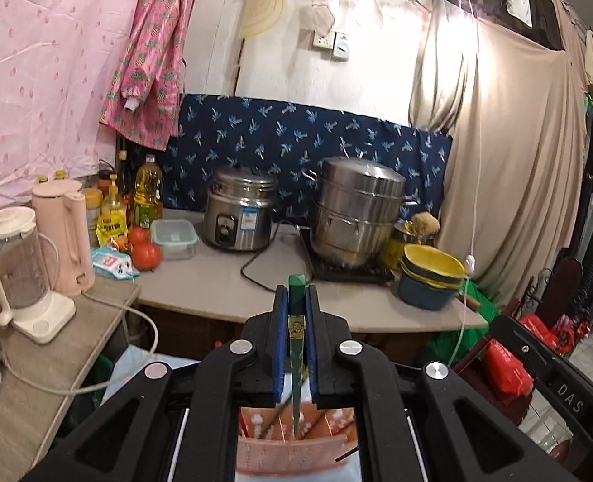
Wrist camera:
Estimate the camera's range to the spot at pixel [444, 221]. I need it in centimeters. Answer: about 107.4 cm
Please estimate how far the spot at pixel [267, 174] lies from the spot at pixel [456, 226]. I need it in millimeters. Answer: about 824 mm
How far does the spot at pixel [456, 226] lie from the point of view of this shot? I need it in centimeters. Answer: about 107.0 cm
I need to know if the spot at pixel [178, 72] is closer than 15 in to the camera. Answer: no
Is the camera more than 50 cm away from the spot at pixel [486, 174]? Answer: yes
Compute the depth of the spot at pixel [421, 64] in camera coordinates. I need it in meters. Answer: about 1.003 m
